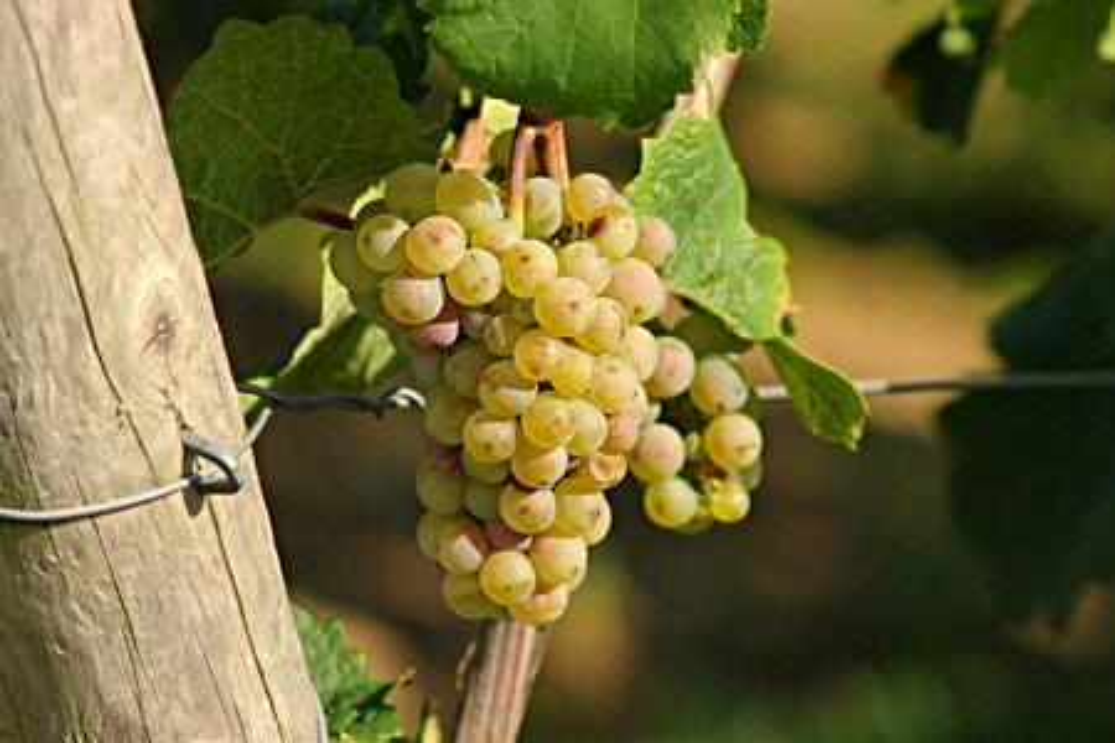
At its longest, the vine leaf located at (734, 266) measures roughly 9 centimetres.
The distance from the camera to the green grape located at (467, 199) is 79 centimetres.
